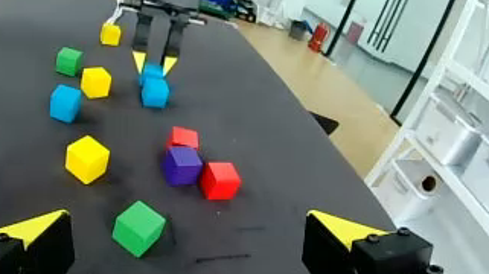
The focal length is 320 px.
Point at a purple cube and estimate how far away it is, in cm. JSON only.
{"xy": [182, 160], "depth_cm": 33.0}
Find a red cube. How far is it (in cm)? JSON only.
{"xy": [218, 175], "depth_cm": 32.8}
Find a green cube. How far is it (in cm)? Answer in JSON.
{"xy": [137, 229], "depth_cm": 23.7}
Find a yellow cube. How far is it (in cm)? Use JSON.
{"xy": [87, 159], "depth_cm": 28.3}
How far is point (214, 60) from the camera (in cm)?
69.4
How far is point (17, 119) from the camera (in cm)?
33.2
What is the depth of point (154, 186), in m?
0.327
